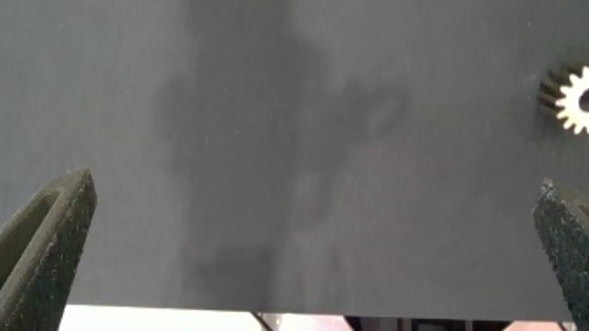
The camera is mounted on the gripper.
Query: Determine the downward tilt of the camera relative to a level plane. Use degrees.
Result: 71 degrees
